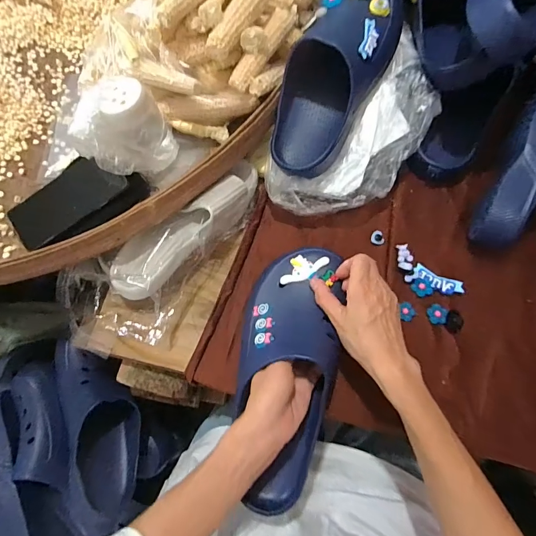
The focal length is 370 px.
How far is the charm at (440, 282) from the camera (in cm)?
49.6
